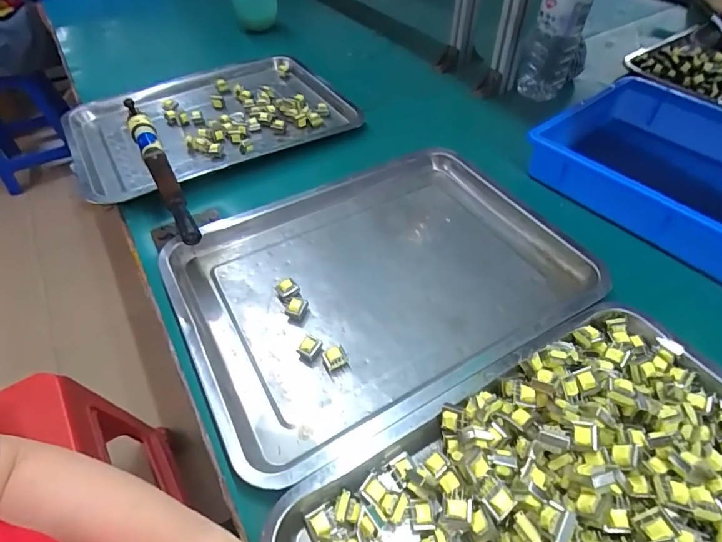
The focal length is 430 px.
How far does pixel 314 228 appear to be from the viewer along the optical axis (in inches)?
19.91

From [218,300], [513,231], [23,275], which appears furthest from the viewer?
[23,275]

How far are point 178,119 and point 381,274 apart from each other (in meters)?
0.424

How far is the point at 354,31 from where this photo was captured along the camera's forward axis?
88.8 centimetres

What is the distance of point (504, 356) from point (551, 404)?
0.179ft

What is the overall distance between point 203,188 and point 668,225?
548mm

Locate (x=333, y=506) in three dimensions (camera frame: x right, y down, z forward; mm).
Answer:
(-19, 168, 306)

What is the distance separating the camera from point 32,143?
185.1 centimetres

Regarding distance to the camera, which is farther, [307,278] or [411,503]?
[307,278]

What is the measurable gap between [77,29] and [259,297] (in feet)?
3.435

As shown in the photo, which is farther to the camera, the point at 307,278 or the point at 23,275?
the point at 23,275

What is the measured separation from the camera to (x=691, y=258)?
457mm

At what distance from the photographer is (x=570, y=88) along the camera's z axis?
72.0 cm

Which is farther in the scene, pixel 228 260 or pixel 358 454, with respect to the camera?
pixel 228 260

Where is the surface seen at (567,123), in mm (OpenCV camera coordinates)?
(269, -193, 560)

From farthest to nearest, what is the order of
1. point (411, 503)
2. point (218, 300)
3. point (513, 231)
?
1. point (513, 231)
2. point (218, 300)
3. point (411, 503)

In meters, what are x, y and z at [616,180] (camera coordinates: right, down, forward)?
(0.278, -0.098, 0.467)

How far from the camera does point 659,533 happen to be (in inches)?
9.89

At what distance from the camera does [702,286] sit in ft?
1.643

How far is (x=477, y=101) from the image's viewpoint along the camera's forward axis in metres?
0.720

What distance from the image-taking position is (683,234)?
44.7 cm

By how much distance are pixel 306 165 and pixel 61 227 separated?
5.138 feet

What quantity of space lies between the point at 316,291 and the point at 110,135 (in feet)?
1.405
